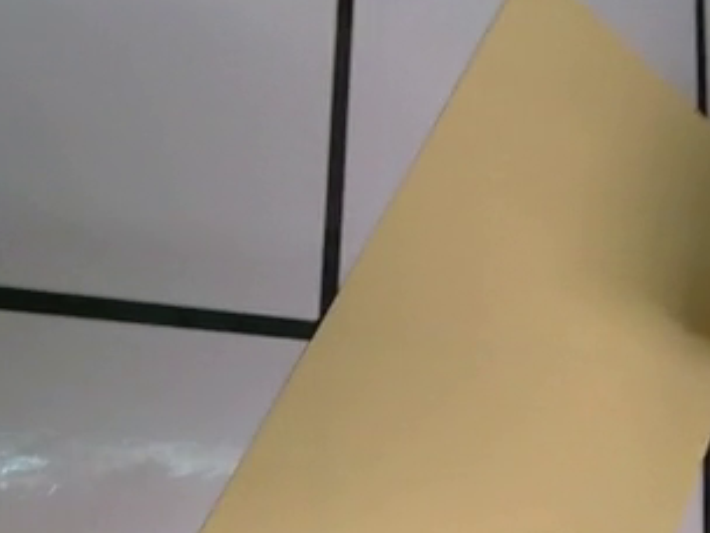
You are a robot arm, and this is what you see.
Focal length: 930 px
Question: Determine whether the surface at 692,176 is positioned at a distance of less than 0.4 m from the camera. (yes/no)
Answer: Yes

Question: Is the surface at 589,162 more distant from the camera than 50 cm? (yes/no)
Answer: No

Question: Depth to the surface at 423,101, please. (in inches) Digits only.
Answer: 7

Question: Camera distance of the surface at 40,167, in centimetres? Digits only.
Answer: 15

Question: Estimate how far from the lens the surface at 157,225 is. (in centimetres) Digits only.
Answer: 16

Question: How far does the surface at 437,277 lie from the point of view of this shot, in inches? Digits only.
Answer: 7

